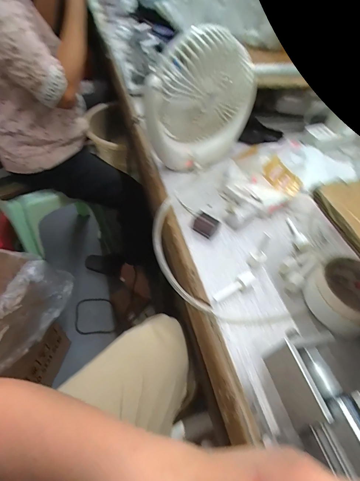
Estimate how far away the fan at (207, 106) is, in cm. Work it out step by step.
Edge pixels: (201, 24), (201, 168)
Real size ≈ 24.6 cm
Size in pixels = 168 − 24 = 144 px
Focal length ≈ 280 px
Depth = focal length × real size / size in pixels = 280 × 24.6 / 144 = 47.8 cm
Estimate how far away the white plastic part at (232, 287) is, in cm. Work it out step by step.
Edge pixels: (214, 302), (253, 274)
Real size ≈ 6.4 cm
Size in pixels = √((253 − 214)² + (302 − 274)²) = 48 px
Depth = focal length × real size / size in pixels = 280 × 6.4 / 48 = 37.3 cm
